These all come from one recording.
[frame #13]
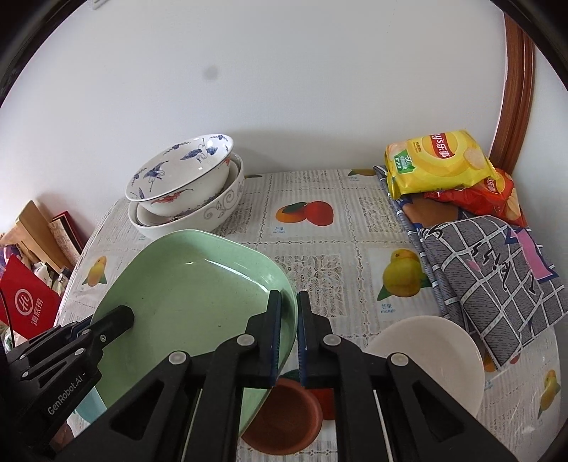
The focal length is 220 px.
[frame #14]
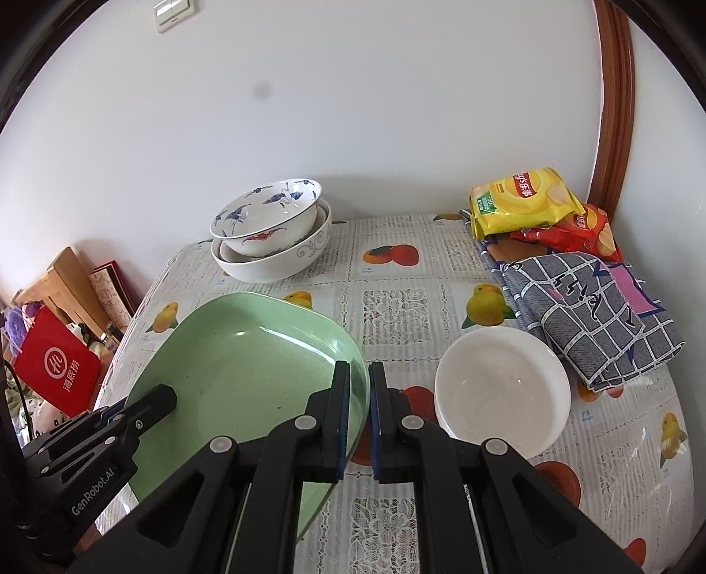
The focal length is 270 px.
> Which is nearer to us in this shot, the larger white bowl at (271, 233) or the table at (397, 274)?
The larger white bowl.
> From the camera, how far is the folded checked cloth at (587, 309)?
Approx. 24.9 centimetres.
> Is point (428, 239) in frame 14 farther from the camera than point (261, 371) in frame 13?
Yes.
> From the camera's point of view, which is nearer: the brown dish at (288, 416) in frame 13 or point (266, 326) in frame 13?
Point (266, 326) in frame 13.
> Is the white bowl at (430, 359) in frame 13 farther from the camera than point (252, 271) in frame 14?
No.
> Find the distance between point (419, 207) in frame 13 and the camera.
Approx. 28.9 centimetres.
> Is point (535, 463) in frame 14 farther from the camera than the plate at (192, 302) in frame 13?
Yes.
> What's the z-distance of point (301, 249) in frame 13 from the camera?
Approx. 27.5 centimetres.
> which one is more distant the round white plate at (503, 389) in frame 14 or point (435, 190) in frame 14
Point (435, 190) in frame 14.
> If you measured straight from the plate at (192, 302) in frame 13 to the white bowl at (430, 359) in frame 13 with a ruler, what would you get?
Approx. 20.9 centimetres.
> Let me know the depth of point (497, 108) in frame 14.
Approx. 34.1 centimetres.
